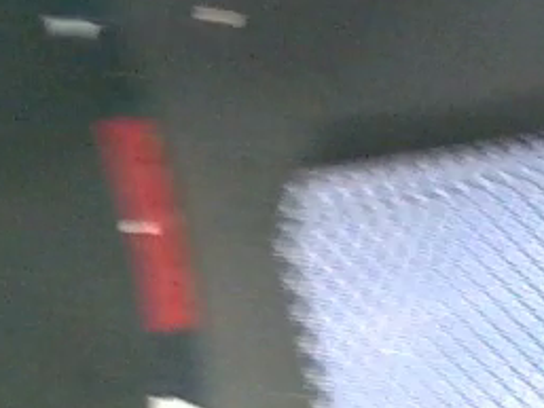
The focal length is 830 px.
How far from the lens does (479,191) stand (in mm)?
171

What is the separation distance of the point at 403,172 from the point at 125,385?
0.074m

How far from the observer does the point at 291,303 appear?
0.579ft

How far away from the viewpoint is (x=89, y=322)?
17.4cm

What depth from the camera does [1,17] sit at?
0.561ft

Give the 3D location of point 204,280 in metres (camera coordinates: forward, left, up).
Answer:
(0.175, 0.014, -0.016)

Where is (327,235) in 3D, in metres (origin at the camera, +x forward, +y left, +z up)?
(0.171, -0.011, -0.007)

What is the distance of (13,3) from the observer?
0.171 meters

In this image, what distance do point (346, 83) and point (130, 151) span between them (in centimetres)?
4.7

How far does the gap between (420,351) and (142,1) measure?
0.091 meters

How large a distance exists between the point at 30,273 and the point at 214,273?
0.039 meters

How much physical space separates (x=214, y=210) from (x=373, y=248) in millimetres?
34

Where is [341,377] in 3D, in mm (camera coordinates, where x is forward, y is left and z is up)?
(170, -15, -36)

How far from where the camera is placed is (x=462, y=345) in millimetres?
169

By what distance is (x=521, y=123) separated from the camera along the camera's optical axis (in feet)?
0.577

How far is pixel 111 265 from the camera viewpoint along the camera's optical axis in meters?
0.174

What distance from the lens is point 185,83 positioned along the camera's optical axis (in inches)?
6.83
